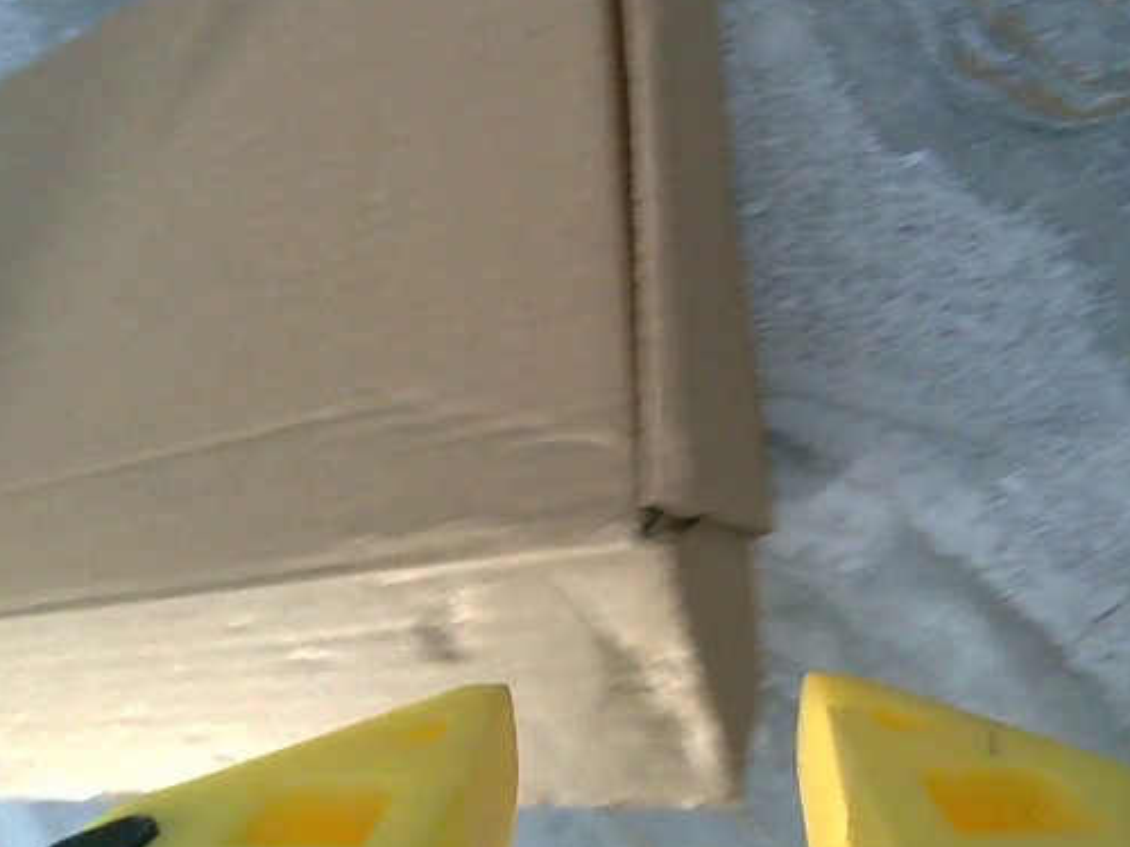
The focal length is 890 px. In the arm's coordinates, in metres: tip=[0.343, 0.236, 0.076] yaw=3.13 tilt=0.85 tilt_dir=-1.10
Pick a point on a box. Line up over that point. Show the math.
Box: pixel (340, 392)
Where the gripper would land: (824, 694)
Error right in the image ≈ -0.066 m
Error up in the image ≈ 0.049 m
Image right, in the arm's axes = (cos(yaw), sin(yaw)) = (cos(3.13), sin(3.13)) = (-1.000, 0.012)
Image up, in the arm's axes = (-sin(yaw), cos(yaw)) = (-0.012, -1.000)
Move = error right × image right + error up × image up = -0.066 × (-1.000, 0.012) + 0.049 × (-0.012, -1.000) = (0.065, -0.050) m
New position = tip + move = (0.343, 0.236) + (0.065, -0.050) = (0.408, 0.186) m
Length of the move = √(0.065² + (-0.050)²) = 0.082 m
Already lined up (within 0.02 m)? 0.082 ≥ 0.02, so no
